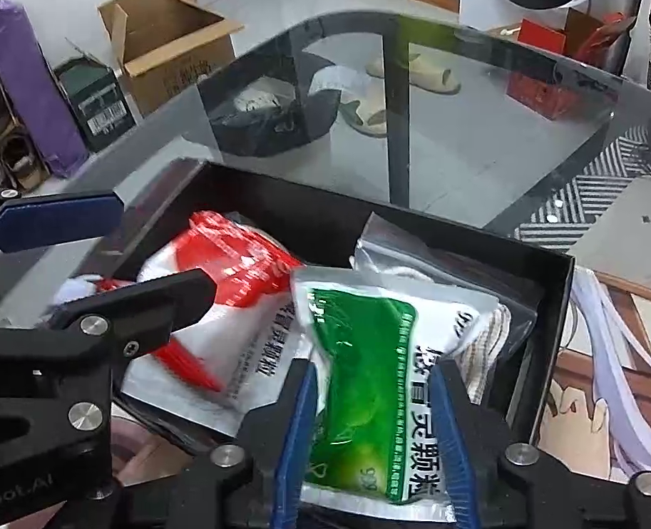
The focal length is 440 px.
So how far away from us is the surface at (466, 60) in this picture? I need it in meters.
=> The camera sees the surface at (466, 60) at a depth of 0.457 meters.
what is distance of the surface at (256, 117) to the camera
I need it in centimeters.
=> The surface at (256, 117) sits 46.7 centimeters from the camera.
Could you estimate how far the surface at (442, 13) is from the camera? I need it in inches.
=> Along the camera's viewing axis, the surface at (442, 13) is 59.3 inches out.
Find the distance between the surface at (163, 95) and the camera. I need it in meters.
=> Along the camera's viewing axis, the surface at (163, 95) is 1.166 meters out.
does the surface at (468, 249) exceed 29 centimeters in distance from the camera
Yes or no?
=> No.
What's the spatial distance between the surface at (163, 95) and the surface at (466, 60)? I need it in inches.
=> Taking depth into account, the surface at (163, 95) and the surface at (466, 60) are 39.2 inches apart.
